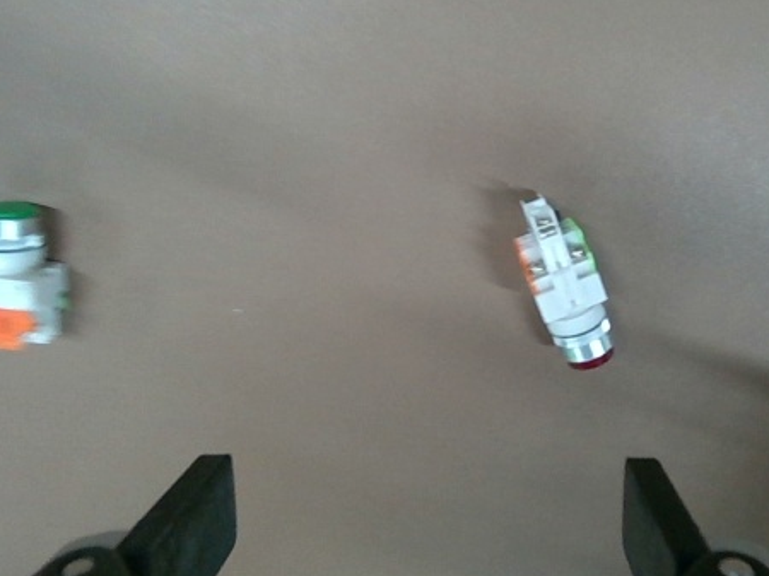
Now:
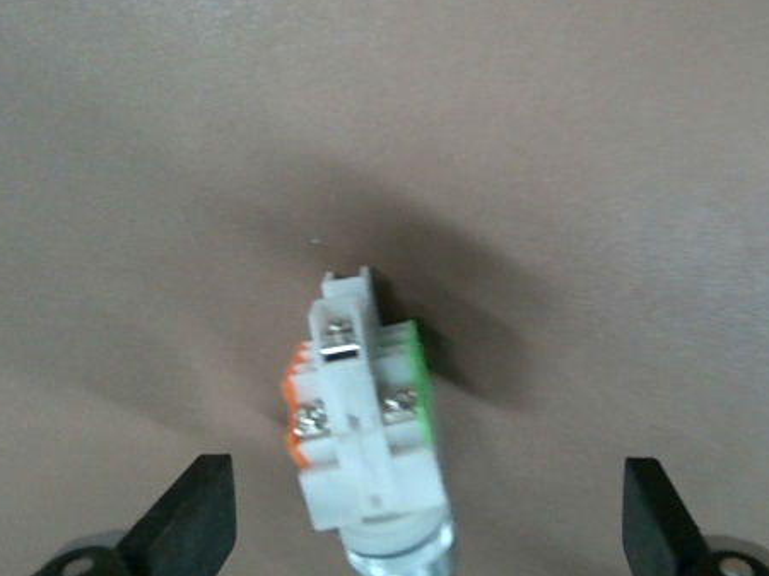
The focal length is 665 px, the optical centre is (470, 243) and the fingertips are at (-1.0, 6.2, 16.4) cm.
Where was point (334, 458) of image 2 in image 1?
[551, 285]
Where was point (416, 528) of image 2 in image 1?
[591, 319]
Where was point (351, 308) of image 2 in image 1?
[546, 212]
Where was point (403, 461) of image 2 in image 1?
[584, 281]
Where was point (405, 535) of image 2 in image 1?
[586, 323]
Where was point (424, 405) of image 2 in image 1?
[591, 253]
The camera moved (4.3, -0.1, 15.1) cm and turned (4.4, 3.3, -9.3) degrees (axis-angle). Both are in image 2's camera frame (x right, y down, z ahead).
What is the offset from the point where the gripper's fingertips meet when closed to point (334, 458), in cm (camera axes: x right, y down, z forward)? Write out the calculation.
Same point in image 1: (551, 285)
Lens distortion: small
With the camera's turn undone = (551, 285) rotated by (-4.4, -3.3, 9.3) degrees = (501, 346)
Disparity in x = 501 − 334 = 167 px
Pixels from centre = 501 − 470 = 31 px
Depth = (focal length × move right − pixels from centre × move ahead) ÷ disparity = (665 × 4.3 − 31 × 15.1) ÷ 167 = (2859.5 − 468.1) ÷ 167 = 2391.4 ÷ 167 = 14.3 cm
Right of the camera = (x − centre x) × depth ÷ focal length = (334 − 470) × 14.3 ÷ 665 = -2.9 cm
Down from the camera = (y − centre y) × depth ÷ focal length = (458 − 243) × 14.3 ÷ 665 = 4.6 cm
From the fingertips = (right, down, depth) − fingertips = (-2.9, 4.6, 14.3) − (-1.0, 6.2, 16.4) = (-1.9, -1.6, -2.1) cm
If I closed now, would that point be between the fingertips? maybe
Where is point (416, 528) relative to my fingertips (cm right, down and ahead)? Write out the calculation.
Same point in image 1: (591, 319)
Lens distortion: small
With the camera's turn undone = (591, 319) rotated by (-4.4, -3.3, 9.3) degrees = (535, 386)
Disparity in y = 386 − 528 = -142 px
Pixels from centre = 386 − 243 = 143 px
Depth = (focal length × move down − pixels from centre × move ahead) ÷ disparity = (665 × (-0.1) − 143 × 15.1) ÷ (-142) = (-66.5 − 2159.3) ÷ (-142) = -2225.8 ÷ (-142) = 15.7 cm
Right of the camera = (x − centre x) × depth ÷ focal length = (416 − 470) × 15.7 ÷ 665 = -1.3 cm
Down from the camera = (y − centre y) × depth ÷ focal length = (528 − 243) × 15.7 ÷ 665 = 6.7 cm
From the fingertips = (right, down, depth) − fingertips = (-1.3, 6.7, 15.7) − (-1.0, 6.2, 16.4) = (-0.3, 0.5, -0.7) cm
If I closed now, would that point be between the fingertips? yes
